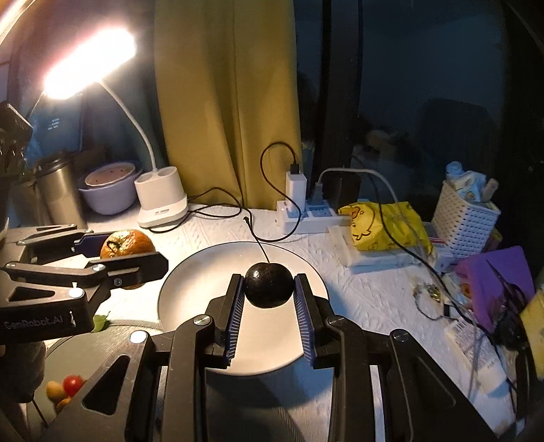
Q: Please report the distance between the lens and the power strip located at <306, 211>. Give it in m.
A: 0.362 m
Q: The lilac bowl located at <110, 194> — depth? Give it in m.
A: 0.321 m
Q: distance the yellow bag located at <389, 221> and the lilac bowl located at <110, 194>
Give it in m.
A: 0.473 m
